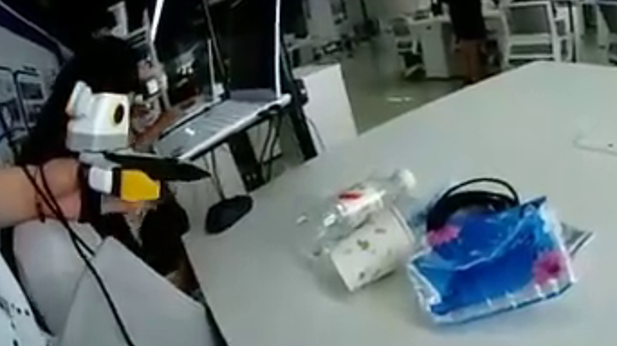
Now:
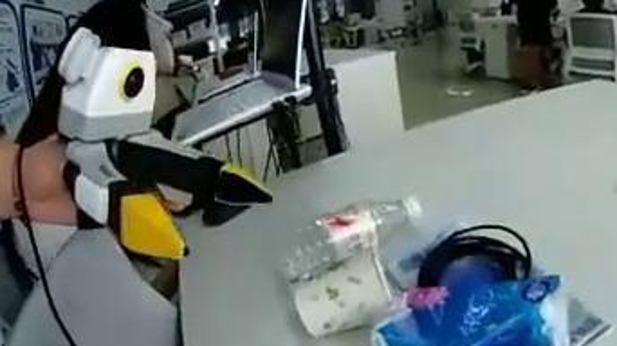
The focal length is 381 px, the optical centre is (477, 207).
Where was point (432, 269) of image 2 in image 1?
[437, 220]
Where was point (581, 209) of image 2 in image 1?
[548, 162]
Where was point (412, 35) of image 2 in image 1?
[346, 48]
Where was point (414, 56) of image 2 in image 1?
[352, 68]
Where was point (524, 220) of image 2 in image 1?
[505, 172]
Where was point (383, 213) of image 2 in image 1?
[382, 187]
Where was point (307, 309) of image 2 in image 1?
[343, 262]
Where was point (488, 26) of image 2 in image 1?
[422, 28]
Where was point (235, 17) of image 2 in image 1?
[170, 55]
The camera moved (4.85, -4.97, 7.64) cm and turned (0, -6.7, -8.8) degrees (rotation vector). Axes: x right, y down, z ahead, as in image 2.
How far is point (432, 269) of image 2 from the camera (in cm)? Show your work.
Same point in image 1: (437, 220)
Lens distortion: small
Without the rotation = (437, 220) rotated by (0, 6.7, 8.8) degrees = (480, 217)
Disparity in y = 217 − 269 = -52 px
Pixels from centre = 217 − 207 = 10 px
Depth = (focal length × move down − pixels from centre × move ahead) ÷ disparity = (381 × (-4.97) − 10 × 7.64) ÷ (-52) = (-1893.57 − 76.4) ÷ (-52) = -1969.97 ÷ (-52) = 37.9 cm
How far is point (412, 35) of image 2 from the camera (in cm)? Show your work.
Same point in image 1: (346, 48)
Lens distortion: too large to triangulate
Depth ≈ 507.2 cm
